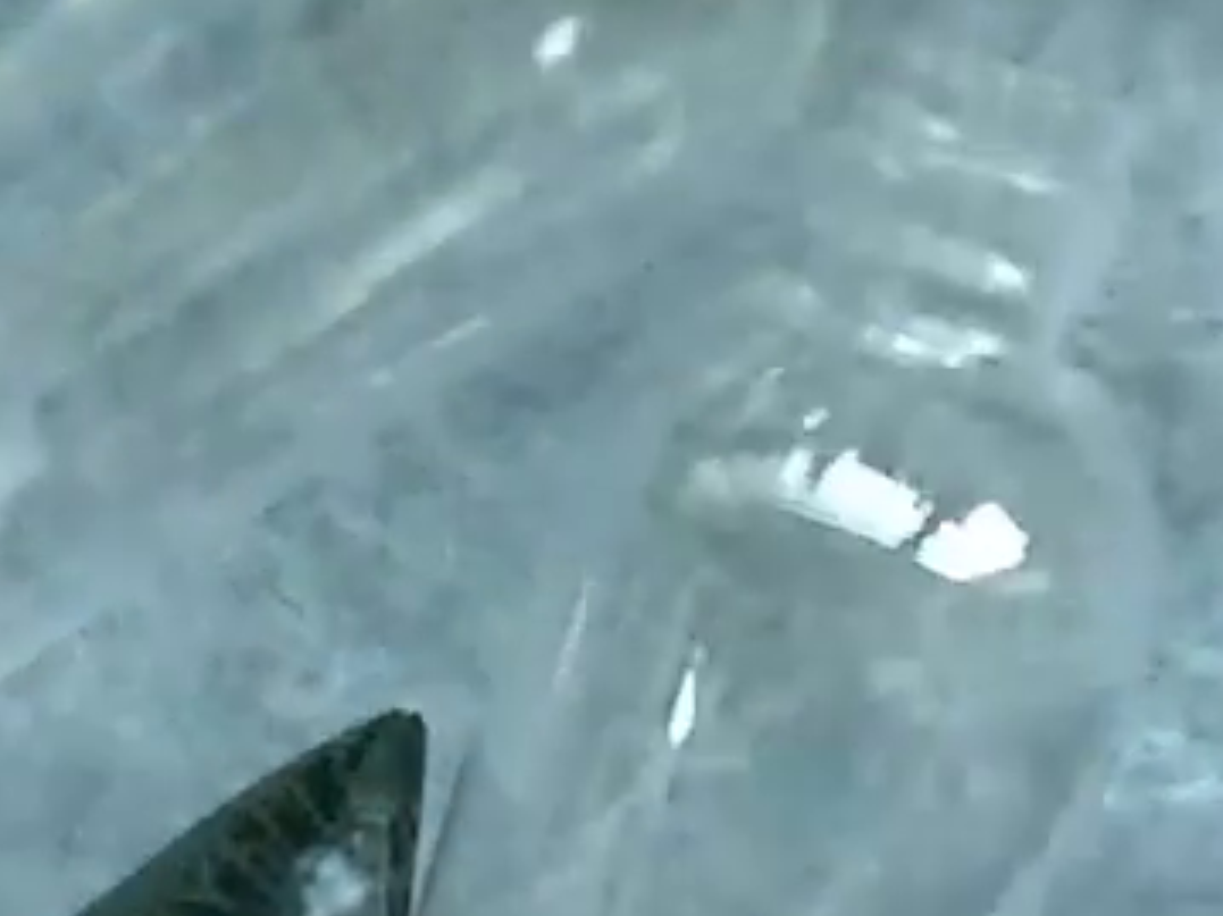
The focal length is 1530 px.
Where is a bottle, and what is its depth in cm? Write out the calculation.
Position in the image: (815, 740)
Edges: (575, 618), (1053, 833)
Apparent size = sqrt((1053 - 575)^2 + (833 - 618)^2) = 524 px
Actual size ≈ 4.3 cm
Depth = focal length * actual size / apparent size = 1530 * 4.3 / 524 = 12.6 cm
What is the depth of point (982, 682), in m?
0.124
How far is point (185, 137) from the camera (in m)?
0.126
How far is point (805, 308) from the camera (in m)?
0.120
